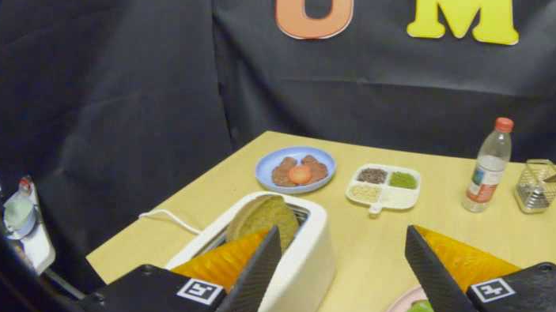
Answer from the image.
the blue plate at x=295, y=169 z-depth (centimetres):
61.7
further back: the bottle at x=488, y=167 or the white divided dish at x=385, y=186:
white divided dish
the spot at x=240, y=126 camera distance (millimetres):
1074
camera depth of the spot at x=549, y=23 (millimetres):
294
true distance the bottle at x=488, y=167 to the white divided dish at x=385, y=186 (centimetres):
22.7
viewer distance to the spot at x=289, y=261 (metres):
0.223
